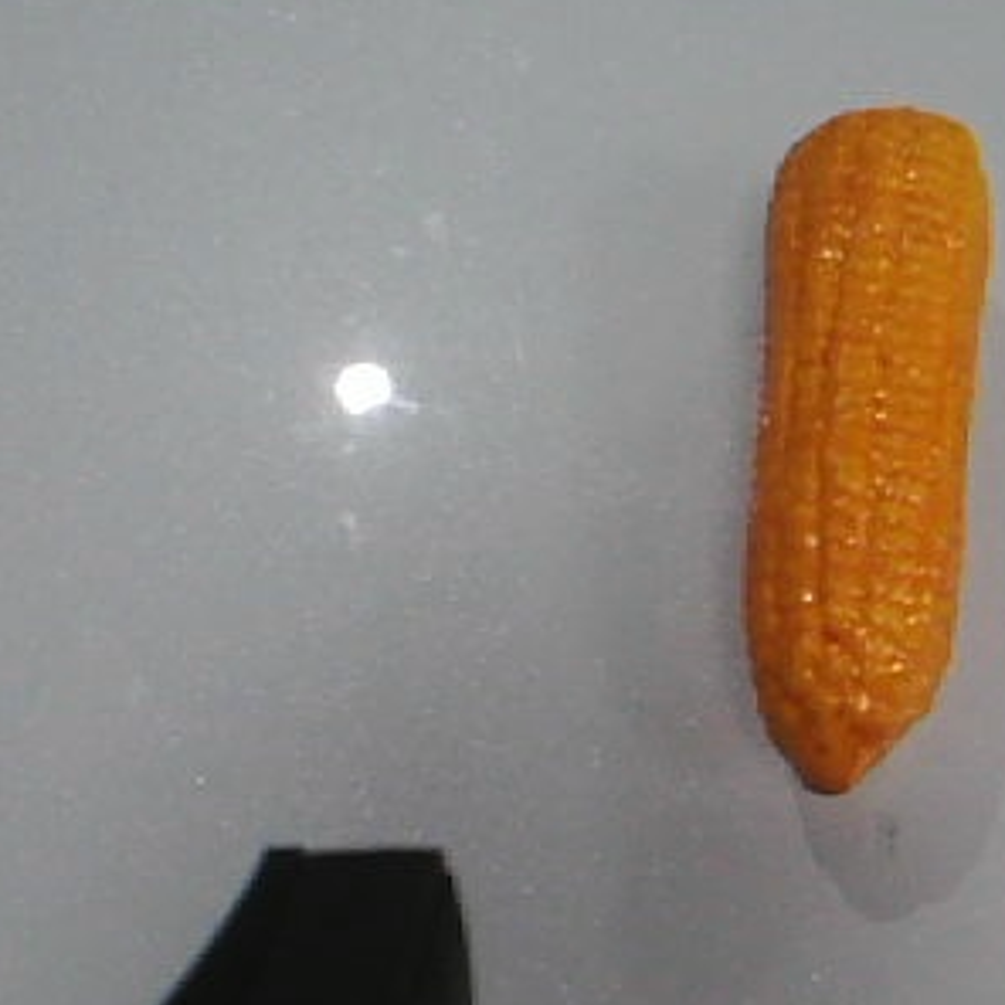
length estimate for the corn @ <877, 218> (inches): 5
camera-to-corn @ <877, 218> distance (inches): 12
